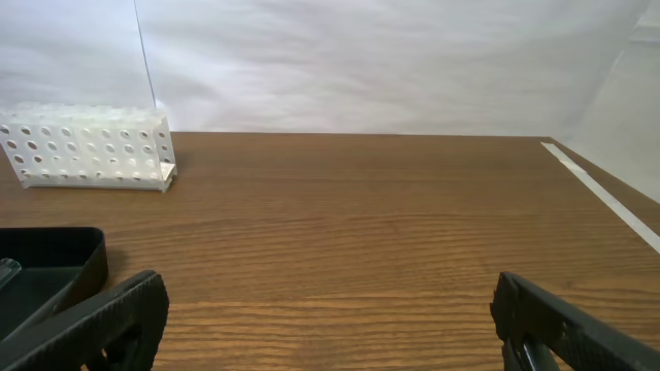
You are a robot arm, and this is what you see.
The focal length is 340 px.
Prompt: what sideways move puts the gripper in line with the rack at pixel <88, 146>?
Response: About 12.4in to the left.

Prompt: Along the approach direction, how far must the gripper still advance to reach the rack at pixel <88, 146>?
Response: 11.1in more.

